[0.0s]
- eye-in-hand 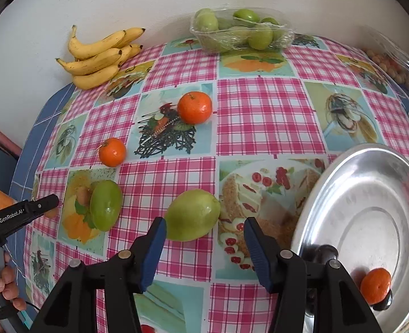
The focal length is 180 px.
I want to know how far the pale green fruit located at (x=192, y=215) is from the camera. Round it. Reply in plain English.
The pale green fruit located at (x=192, y=215) lies at roughly 12 cm from the camera.
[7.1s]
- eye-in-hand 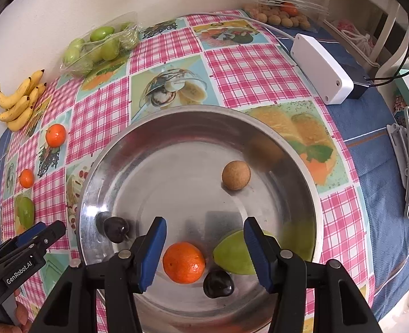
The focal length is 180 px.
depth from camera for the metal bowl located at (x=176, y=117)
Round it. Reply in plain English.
The distance from the camera to the metal bowl located at (x=176, y=117) comes out to 17 cm.
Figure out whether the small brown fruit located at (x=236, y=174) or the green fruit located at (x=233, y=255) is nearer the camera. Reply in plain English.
Between the small brown fruit located at (x=236, y=174) and the green fruit located at (x=233, y=255), the nearer to the camera turns out to be the green fruit.
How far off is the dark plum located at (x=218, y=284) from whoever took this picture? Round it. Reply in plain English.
The distance between the lens and the dark plum located at (x=218, y=284) is 12 cm.
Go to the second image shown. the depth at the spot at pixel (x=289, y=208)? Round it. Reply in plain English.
The image puts the spot at pixel (x=289, y=208) at a depth of 14 cm.
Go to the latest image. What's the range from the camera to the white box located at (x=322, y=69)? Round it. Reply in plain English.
The white box located at (x=322, y=69) is at a depth of 16 cm.
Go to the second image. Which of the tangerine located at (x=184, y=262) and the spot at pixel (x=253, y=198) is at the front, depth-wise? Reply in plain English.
Between the spot at pixel (x=253, y=198) and the tangerine located at (x=184, y=262), the nearer to the camera turns out to be the tangerine located at (x=184, y=262).
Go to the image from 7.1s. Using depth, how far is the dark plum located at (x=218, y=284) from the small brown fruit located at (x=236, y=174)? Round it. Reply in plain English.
Measured point to point, the dark plum located at (x=218, y=284) and the small brown fruit located at (x=236, y=174) are 10 cm apart.
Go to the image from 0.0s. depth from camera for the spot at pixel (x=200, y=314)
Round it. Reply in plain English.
The scene depth at the spot at pixel (x=200, y=314) is 12 cm.
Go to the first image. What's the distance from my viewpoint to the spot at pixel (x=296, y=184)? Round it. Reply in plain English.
Measured from the camera, the spot at pixel (x=296, y=184) is 15 cm away.
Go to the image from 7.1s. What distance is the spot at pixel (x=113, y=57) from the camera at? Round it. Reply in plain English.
The distance between the lens and the spot at pixel (x=113, y=57) is 26 cm.
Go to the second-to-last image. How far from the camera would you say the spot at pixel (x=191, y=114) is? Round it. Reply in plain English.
The distance from the camera to the spot at pixel (x=191, y=114) comes out to 18 cm.
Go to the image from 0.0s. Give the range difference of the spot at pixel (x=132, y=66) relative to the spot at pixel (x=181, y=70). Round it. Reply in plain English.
Subtracting the depth of the spot at pixel (x=181, y=70) from that of the spot at pixel (x=132, y=66) gives 6 cm.
